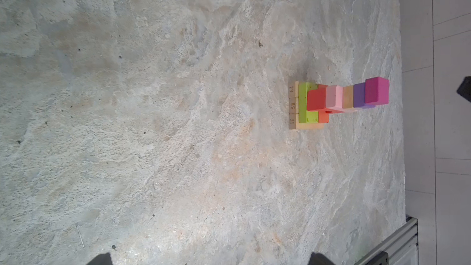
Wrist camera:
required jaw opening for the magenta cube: 1.2 in
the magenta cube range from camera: 10.5 in
